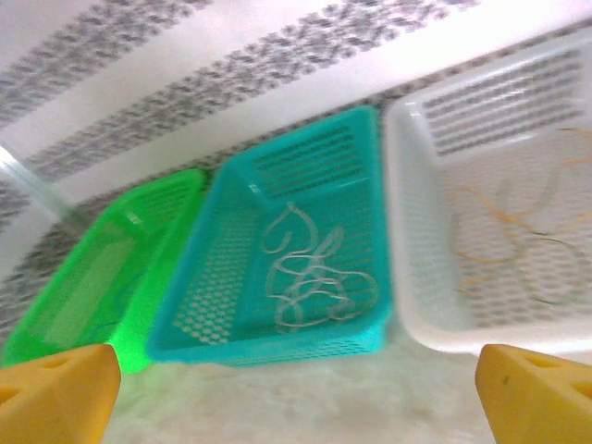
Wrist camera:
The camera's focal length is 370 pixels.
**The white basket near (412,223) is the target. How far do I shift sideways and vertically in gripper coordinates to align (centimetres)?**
right 11.0 / down 7.5

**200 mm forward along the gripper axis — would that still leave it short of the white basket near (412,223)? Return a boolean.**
true

